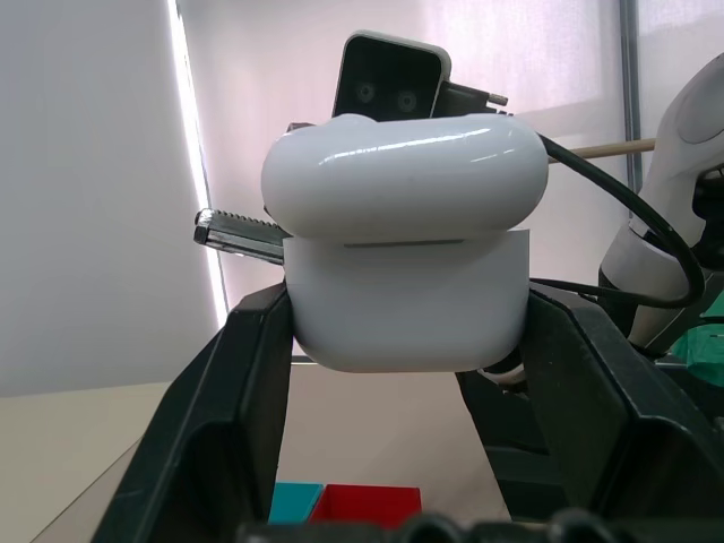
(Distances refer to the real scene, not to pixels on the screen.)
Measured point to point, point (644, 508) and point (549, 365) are 2.5 cm apart.
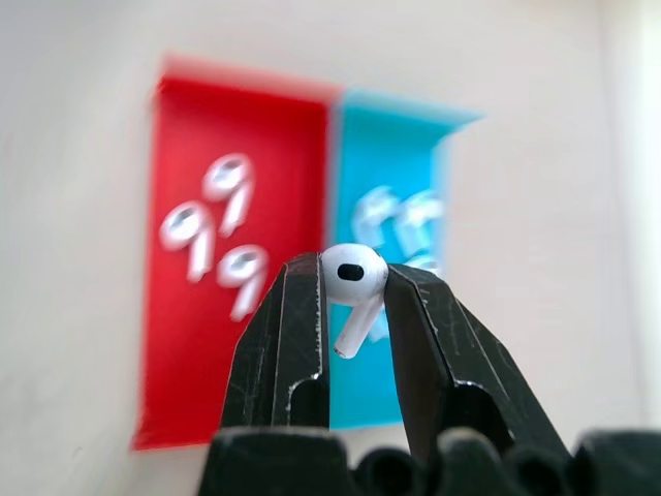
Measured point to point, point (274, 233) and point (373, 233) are 5.1 cm apart.
